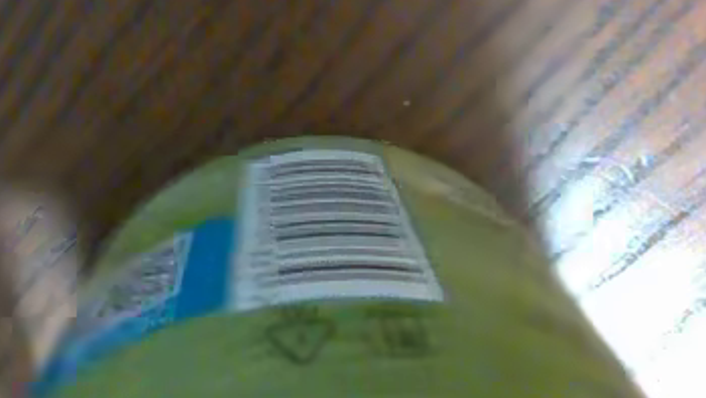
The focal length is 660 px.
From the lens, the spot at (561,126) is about 92 millimetres away.
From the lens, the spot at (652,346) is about 108 millimetres away.
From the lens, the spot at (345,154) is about 86 millimetres away.
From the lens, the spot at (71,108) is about 84 millimetres away.
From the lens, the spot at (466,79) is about 88 millimetres away.
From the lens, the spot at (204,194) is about 81 millimetres away.
